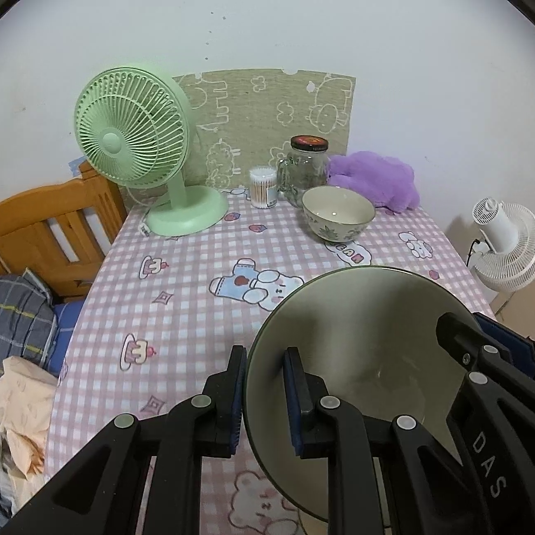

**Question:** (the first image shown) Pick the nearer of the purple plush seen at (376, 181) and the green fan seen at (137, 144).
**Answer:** green fan

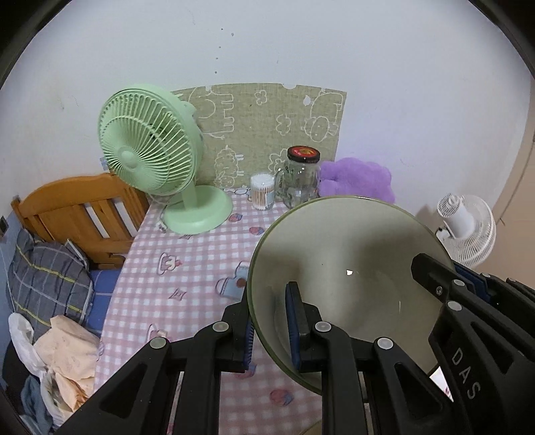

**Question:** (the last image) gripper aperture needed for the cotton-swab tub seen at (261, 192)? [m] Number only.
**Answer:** 0.054

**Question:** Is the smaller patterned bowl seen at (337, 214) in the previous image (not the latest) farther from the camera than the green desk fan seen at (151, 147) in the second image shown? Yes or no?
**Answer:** yes

